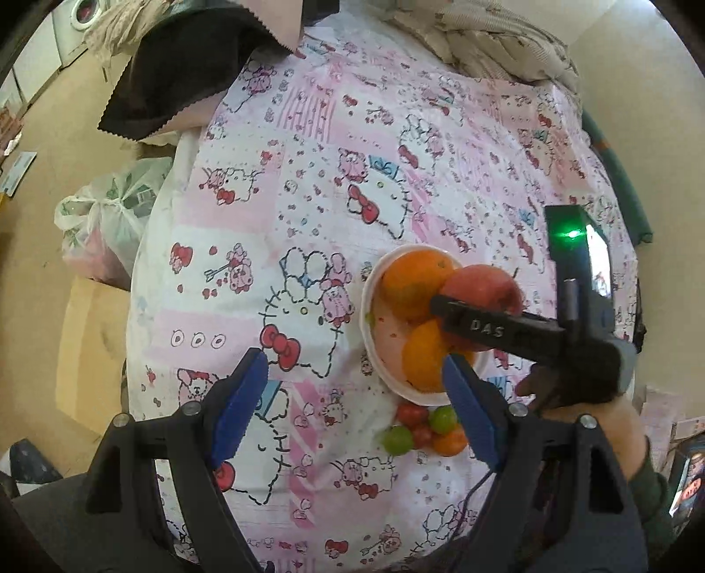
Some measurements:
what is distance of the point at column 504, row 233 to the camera Somewhere near 43.9 centimeters.
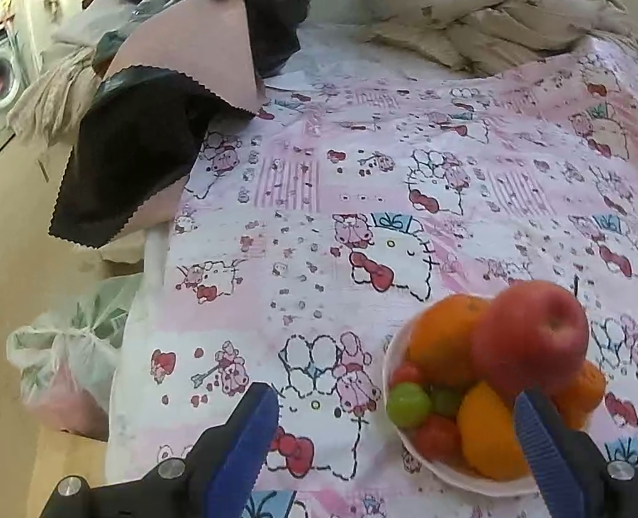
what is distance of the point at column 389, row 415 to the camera Somewhere near 26.3 centimeters.
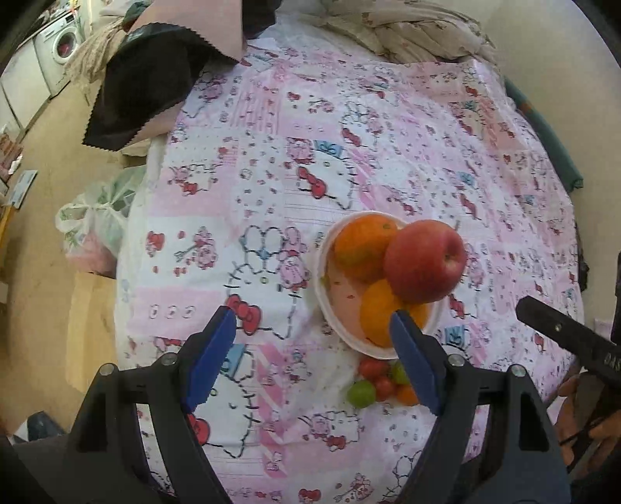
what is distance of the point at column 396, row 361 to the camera Somewhere near 25.9 centimeters.
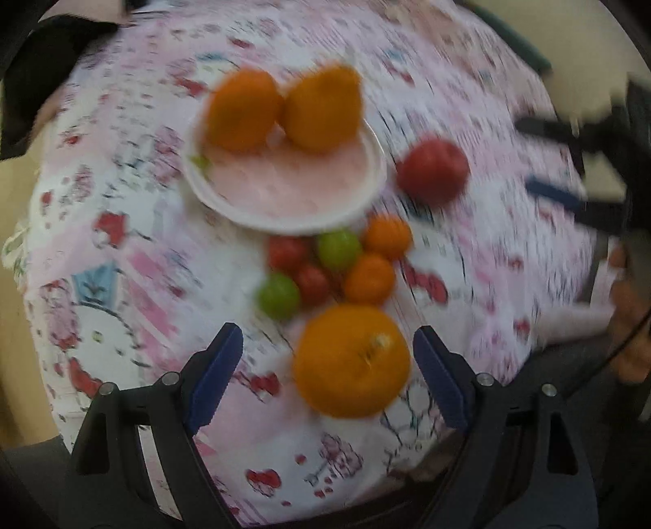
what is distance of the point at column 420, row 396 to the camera Somewhere near 18.9 centimeters.
